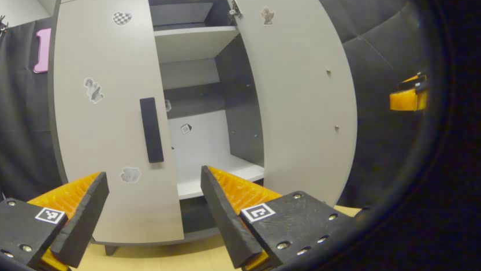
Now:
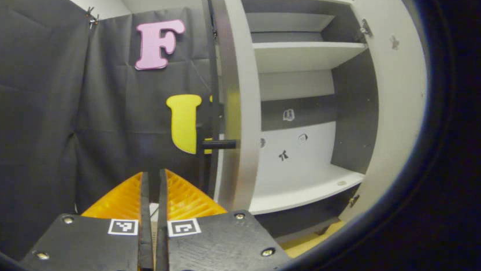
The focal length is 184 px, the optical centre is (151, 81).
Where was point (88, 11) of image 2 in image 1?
[0, 19]
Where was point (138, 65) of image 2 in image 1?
[35, 69]
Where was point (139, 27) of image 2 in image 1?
[38, 33]
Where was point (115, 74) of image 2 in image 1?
[17, 79]
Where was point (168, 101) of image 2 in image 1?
hidden
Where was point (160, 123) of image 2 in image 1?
hidden
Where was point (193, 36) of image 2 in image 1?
hidden
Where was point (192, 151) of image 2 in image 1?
hidden
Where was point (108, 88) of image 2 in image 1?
[12, 91]
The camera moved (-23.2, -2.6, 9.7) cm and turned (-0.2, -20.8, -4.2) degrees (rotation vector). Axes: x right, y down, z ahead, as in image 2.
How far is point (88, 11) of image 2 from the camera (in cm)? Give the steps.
In image 1: (0, 19)
Lens distortion: too large to triangulate
Estimated depth: about 122.4 cm
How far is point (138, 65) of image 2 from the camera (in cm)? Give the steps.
In image 1: (35, 69)
Lens distortion: too large to triangulate
Estimated depth: about 104.5 cm
